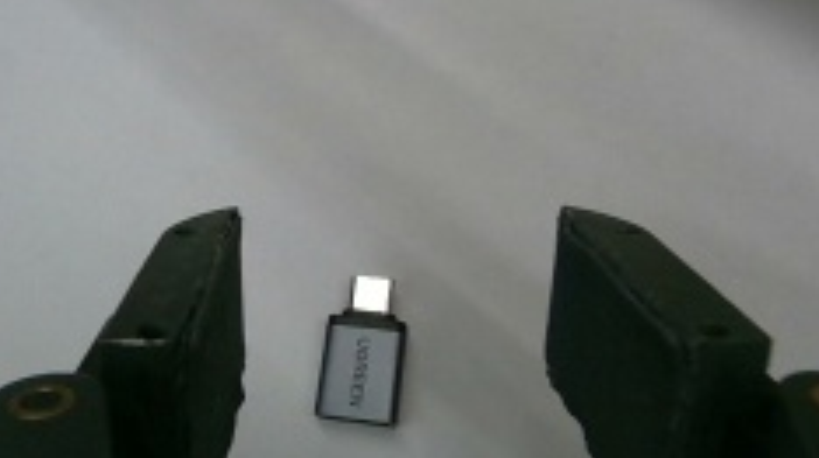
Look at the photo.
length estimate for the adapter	26 millimetres
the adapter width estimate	13 millimetres
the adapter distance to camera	134 millimetres
